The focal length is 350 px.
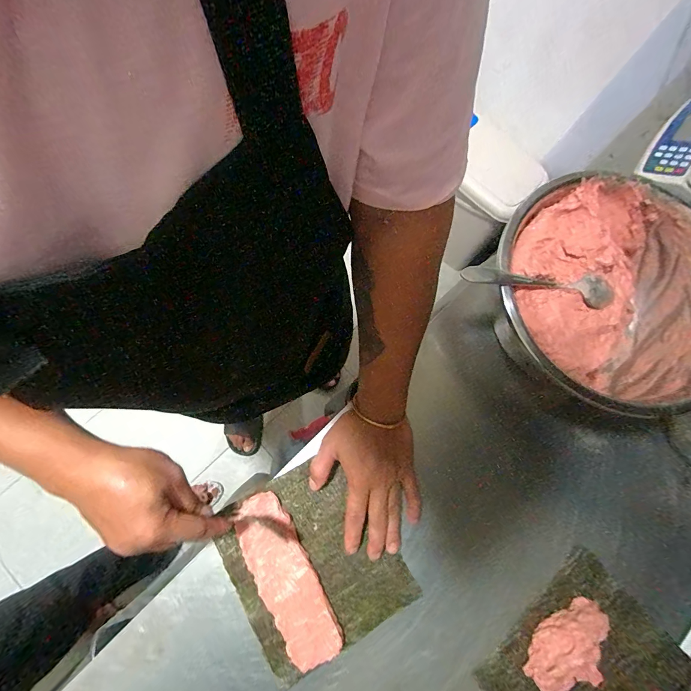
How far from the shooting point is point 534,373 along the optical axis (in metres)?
0.466

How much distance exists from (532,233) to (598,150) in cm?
74.0

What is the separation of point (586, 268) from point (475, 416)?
0.268 meters

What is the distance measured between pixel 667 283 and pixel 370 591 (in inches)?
21.94

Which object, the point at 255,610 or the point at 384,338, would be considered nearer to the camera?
the point at 384,338

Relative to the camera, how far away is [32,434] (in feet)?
0.973

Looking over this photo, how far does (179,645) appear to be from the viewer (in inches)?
15.64

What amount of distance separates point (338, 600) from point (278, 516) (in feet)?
0.390

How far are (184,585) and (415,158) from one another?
0.492m

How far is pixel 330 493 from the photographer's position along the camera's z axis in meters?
0.438

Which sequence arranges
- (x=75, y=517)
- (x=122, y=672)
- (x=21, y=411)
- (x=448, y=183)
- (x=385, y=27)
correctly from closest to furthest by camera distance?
(x=385, y=27)
(x=448, y=183)
(x=21, y=411)
(x=122, y=672)
(x=75, y=517)

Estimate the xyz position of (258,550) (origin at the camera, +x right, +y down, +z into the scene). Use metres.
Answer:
(-0.102, 0.239, 0.412)

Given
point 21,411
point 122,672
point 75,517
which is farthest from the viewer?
point 75,517

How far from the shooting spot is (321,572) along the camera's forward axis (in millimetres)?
419

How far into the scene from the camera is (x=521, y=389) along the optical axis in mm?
498

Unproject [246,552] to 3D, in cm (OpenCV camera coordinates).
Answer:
(-11.5, 24.1, 41.1)

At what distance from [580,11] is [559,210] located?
2.260ft

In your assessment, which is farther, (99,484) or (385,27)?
(99,484)

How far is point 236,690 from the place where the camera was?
393 mm

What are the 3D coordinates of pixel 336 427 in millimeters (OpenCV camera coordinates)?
(-11, 97, 420)

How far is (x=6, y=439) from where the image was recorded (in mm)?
291

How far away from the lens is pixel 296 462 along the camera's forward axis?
0.446m

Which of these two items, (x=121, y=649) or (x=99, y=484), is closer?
(x=99, y=484)
